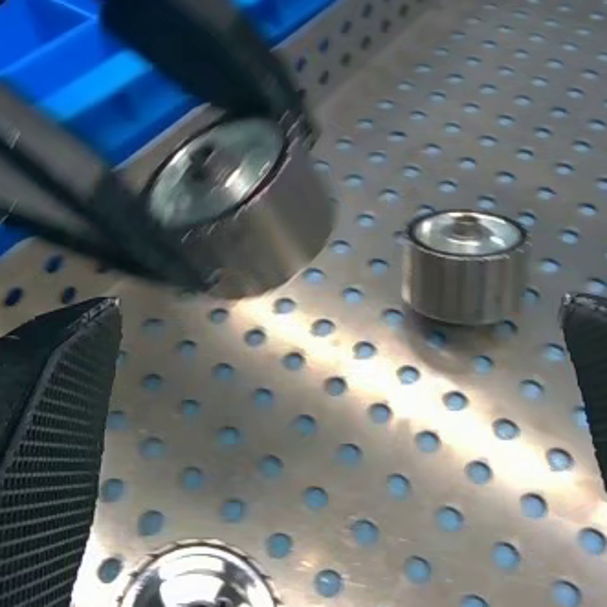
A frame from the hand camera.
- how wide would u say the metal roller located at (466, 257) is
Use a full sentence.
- A grasp on the metal roller located at (466, 257) requires a jaw opening of about 3.6 cm.
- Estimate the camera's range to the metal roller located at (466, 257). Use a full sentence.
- The metal roller located at (466, 257) is at a depth of 20.5 cm.
